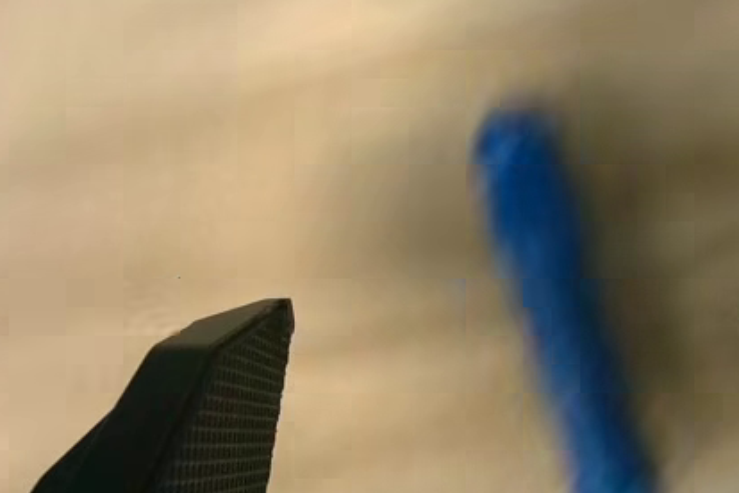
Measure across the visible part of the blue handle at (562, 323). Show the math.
True size: about 1.7 cm
Edge pixels: (526, 333), (603, 312)
Size in pixels = sqrt((603 - 526)^2 + (333 - 312)^2) = 80 px
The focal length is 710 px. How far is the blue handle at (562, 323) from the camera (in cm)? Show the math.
Depth = focal length * true size / size in pixels = 710 * 1.7 / 80 = 15.1 cm
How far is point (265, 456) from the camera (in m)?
0.091
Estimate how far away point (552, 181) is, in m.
0.154
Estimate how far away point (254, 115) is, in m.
0.184
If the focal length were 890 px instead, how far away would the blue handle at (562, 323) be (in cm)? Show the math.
Depth = focal length * true size / size in pixels = 890 * 1.7 / 80 = 18.9 cm
